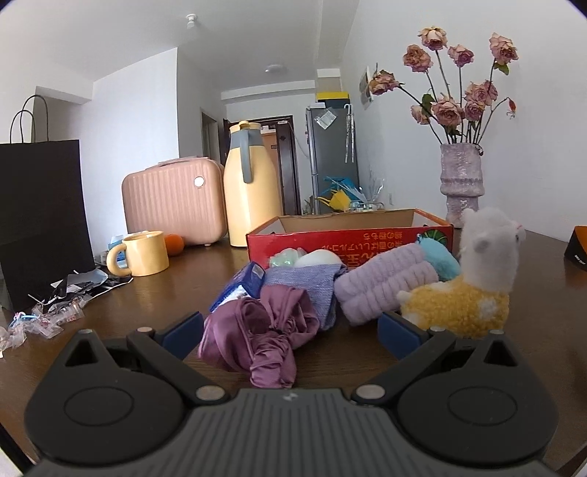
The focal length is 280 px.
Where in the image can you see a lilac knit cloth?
(308, 290)

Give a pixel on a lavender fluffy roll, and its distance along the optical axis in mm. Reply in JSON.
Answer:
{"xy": [385, 290], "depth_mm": 238}

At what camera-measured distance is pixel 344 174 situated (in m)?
3.209

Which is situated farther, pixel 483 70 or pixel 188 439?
pixel 483 70

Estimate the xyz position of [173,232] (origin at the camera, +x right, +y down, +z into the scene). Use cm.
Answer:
(-32.6, -3.5, 70.6)

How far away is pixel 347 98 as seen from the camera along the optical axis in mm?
3042

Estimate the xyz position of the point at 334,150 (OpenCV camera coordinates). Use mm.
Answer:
(507, -1137, 3145)

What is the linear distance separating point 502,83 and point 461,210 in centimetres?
46.5

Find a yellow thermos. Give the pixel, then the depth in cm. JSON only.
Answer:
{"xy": [248, 187], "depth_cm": 63.6}

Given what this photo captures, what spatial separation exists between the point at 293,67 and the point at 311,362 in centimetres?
430.7

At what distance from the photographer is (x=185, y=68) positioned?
2730mm

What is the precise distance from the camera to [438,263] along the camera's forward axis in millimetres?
288

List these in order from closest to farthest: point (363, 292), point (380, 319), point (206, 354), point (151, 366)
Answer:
point (151, 366) → point (380, 319) → point (206, 354) → point (363, 292)

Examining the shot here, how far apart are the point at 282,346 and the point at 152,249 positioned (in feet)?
1.411

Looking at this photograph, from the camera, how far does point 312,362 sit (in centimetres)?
21.6

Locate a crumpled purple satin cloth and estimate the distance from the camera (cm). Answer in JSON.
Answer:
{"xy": [264, 330], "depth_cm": 19.7}

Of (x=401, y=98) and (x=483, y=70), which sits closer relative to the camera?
(x=483, y=70)

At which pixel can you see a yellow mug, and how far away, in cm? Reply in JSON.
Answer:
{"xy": [145, 253], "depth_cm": 49.8}

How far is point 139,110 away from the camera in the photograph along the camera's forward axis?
2.596 metres

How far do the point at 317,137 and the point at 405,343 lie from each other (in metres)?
3.310

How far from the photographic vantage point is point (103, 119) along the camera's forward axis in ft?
8.546

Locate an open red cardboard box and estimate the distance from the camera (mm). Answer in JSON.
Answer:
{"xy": [349, 235], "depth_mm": 399}

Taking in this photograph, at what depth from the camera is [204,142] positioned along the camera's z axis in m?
3.671
